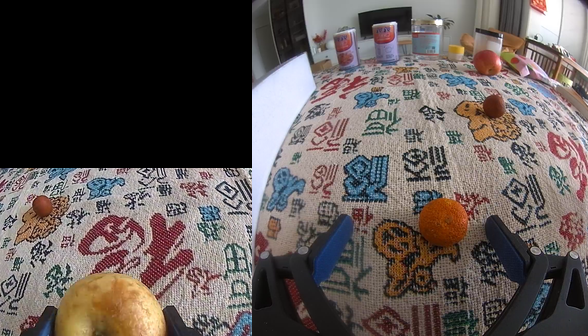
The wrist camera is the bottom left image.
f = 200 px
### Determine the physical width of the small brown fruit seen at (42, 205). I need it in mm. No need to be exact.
29 mm

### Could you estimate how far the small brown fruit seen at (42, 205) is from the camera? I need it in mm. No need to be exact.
264 mm

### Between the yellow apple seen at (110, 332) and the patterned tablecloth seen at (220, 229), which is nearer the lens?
The yellow apple

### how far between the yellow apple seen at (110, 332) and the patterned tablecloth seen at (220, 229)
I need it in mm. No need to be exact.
157 mm

